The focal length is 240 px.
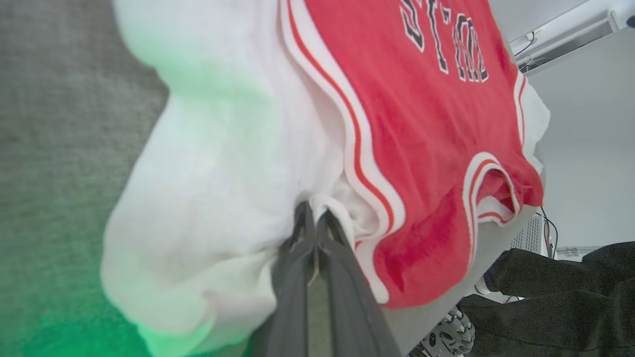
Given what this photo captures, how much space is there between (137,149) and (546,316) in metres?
0.66

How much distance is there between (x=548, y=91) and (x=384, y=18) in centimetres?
180.1

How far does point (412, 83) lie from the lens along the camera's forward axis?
0.15m

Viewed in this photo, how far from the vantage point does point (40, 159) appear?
0.186ft

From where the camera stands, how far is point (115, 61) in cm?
6.4

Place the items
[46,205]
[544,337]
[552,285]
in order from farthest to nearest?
1. [552,285]
2. [544,337]
3. [46,205]

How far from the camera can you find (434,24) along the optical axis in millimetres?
185

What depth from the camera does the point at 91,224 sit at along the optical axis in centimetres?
6.0

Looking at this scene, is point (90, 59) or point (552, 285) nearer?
point (90, 59)

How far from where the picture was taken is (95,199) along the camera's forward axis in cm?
6.1

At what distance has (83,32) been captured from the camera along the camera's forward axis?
6.3 centimetres

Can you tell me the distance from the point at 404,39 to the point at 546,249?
1469 millimetres

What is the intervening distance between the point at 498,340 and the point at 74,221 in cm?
64.7

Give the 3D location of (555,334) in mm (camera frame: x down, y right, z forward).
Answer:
(289, 425, 403)

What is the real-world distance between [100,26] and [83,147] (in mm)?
33

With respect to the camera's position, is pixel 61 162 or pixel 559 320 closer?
pixel 61 162

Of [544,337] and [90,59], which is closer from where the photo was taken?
[90,59]

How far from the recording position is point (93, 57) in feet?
0.21

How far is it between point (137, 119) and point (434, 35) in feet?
0.67

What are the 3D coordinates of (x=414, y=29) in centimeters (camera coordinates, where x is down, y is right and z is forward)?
(-9.5, 6.6, 16.2)

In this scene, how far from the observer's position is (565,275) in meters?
0.76

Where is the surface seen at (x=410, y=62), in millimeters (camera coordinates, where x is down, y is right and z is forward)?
(-67, 58, 149)

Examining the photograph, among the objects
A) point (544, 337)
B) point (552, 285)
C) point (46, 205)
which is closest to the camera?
point (46, 205)
